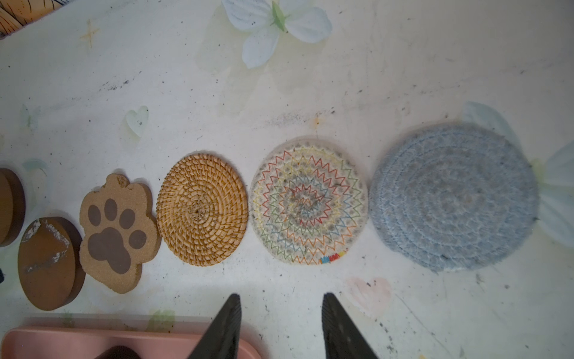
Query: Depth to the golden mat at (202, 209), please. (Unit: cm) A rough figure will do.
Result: about 21 centimetres
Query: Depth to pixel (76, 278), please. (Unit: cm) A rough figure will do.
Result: about 24 centimetres
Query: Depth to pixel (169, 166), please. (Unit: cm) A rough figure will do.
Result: about 22 centimetres
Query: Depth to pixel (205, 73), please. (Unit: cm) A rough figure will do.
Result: about 21 centimetres
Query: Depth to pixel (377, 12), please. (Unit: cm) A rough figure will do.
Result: about 17 centimetres
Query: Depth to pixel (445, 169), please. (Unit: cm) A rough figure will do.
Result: about 15 centimetres
